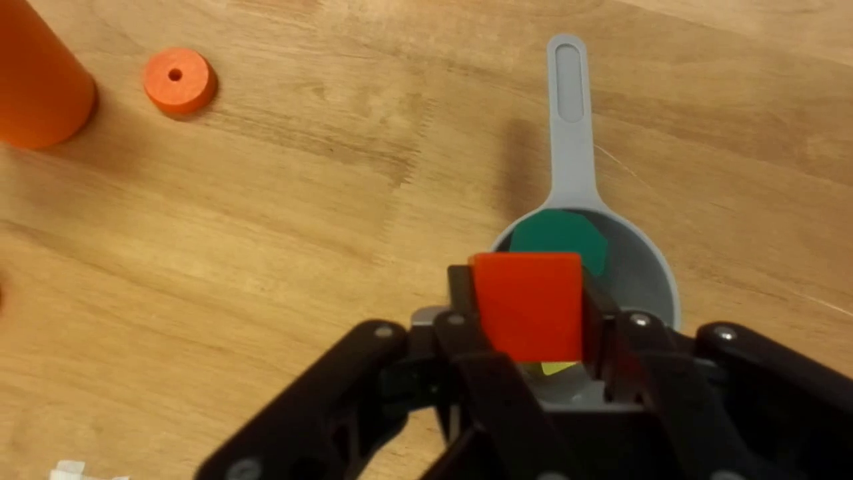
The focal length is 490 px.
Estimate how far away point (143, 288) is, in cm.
25.4
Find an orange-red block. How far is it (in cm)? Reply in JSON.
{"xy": [528, 284], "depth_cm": 15.1}
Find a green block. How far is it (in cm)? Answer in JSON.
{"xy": [555, 231], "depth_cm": 19.9}
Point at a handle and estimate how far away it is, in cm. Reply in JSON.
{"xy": [573, 189], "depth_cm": 21.1}
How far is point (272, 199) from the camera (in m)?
0.27
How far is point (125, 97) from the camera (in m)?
0.28
